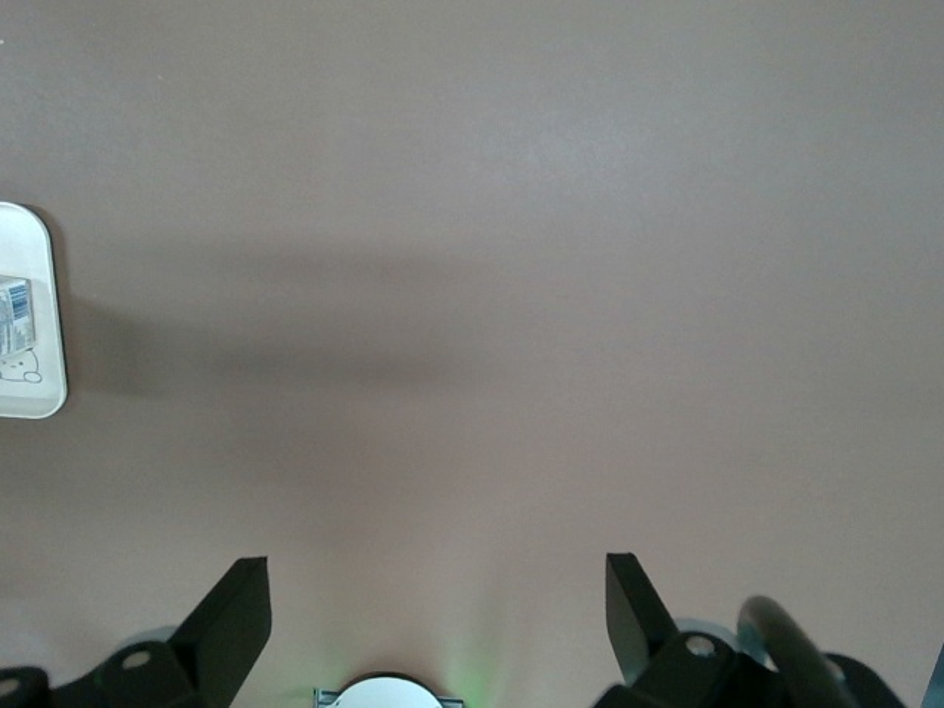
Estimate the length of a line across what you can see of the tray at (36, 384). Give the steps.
True span ~ 21.2 cm
Opposite edges: (33, 214), (33, 418)
Span in the image = 418 - 214 = 204 px
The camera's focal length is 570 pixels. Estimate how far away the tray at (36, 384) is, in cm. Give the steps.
Depth = focal length * true span / span in the image = 570 * 21.2 / 204 = 59.2 cm
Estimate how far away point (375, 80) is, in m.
0.521
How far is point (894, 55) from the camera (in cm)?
51.9
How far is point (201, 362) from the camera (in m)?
0.592
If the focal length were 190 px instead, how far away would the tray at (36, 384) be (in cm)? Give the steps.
Depth = focal length * true span / span in the image = 190 * 21.2 / 204 = 19.7 cm
